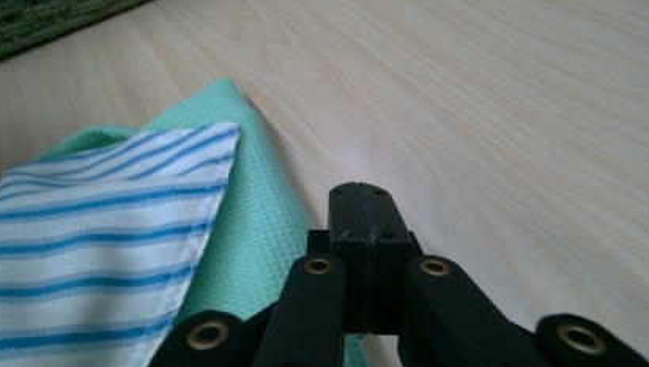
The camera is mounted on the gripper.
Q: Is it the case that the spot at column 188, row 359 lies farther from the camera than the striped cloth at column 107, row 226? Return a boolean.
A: False
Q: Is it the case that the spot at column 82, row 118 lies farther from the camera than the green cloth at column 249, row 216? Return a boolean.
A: True
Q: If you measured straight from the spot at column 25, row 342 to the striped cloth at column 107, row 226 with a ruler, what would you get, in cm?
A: My estimate is 3.4 cm.
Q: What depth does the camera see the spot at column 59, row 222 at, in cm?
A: The spot at column 59, row 222 sits about 10.8 cm away.
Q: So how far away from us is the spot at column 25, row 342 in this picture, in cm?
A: The camera is 8.7 cm from the spot at column 25, row 342.
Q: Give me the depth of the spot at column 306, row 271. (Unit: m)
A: About 0.066 m.
